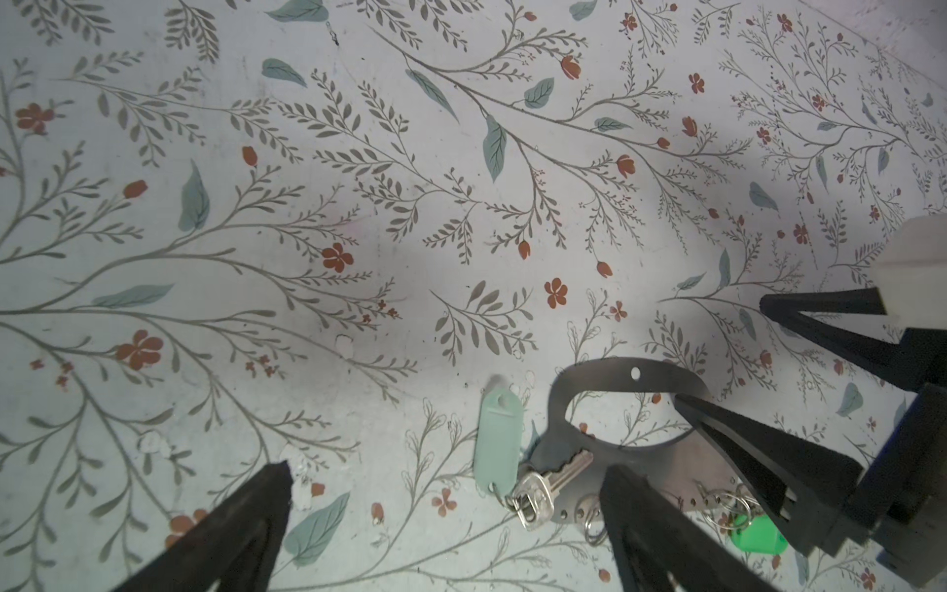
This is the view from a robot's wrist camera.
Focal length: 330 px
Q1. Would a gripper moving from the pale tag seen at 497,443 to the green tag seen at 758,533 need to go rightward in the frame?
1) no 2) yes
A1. 2

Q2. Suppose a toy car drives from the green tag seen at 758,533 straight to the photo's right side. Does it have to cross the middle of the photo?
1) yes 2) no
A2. 2

